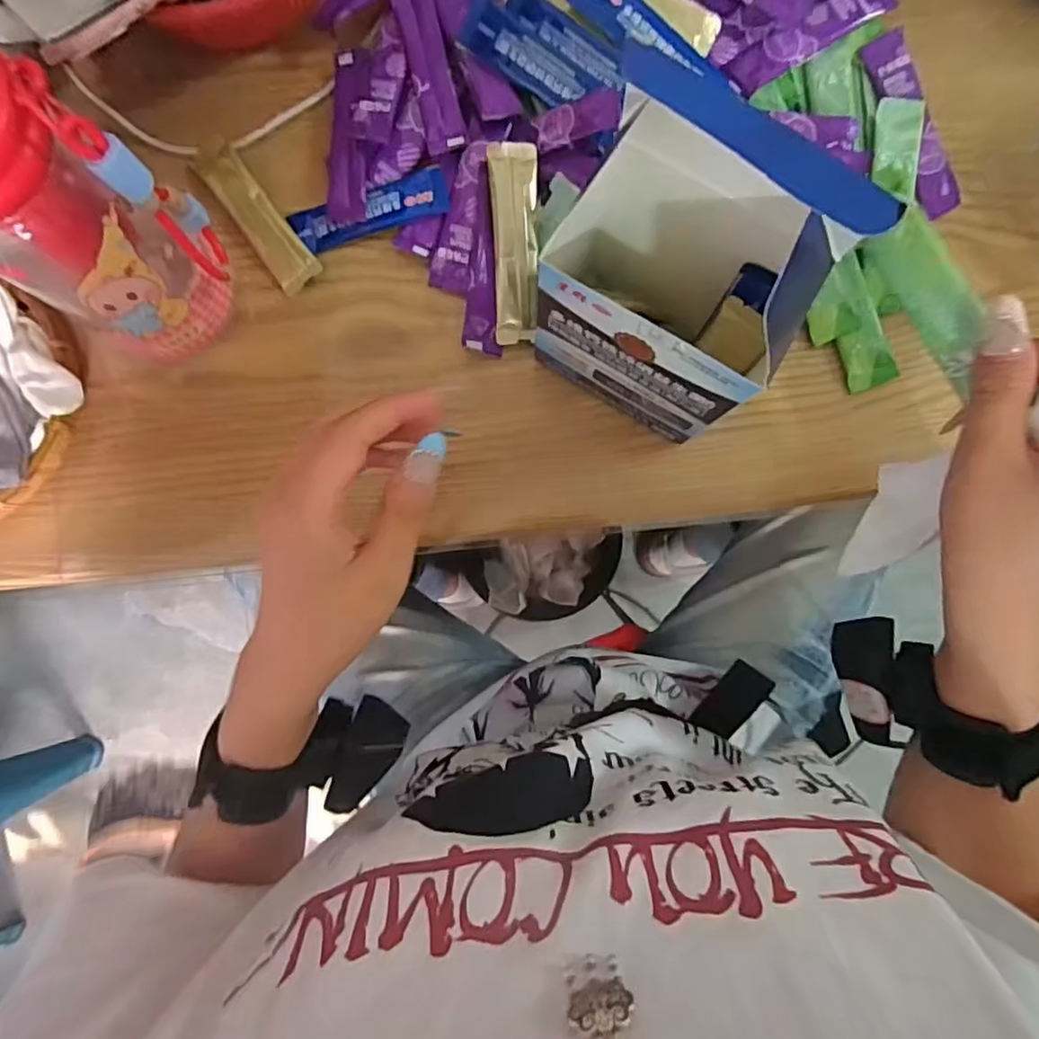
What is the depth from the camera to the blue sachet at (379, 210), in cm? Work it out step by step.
Opposite edges: (294, 233), (449, 182)
True size parallel to the image plane ≈ 9.5 cm
Size in pixels = √((449 - 294)² + (233 - 182)²) = 163 px
Focal length ≈ 630 px
Depth = focal length · true size / size in pixels = 630 · 9.5 / 163 = 36.7 cm
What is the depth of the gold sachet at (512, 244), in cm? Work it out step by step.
Opposite edges: (512, 142), (521, 343)
True size parallel to the image plane ≈ 11.3 cm
Size in pixels = √((521 - 512)² + (343 - 142)²) = 201 px
Depth = focal length · true size / size in pixels = 630 · 11.3 / 201 = 35.4 cm
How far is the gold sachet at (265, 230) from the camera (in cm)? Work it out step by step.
Opposite edges: (204, 151), (305, 286)
True size parallel to the image plane ≈ 9.9 cm
Size in pixels = √((305 - 204)² + (286 - 151)²) = 169 px
Depth = focal length · true size / size in pixels = 630 · 9.9 / 169 = 36.9 cm
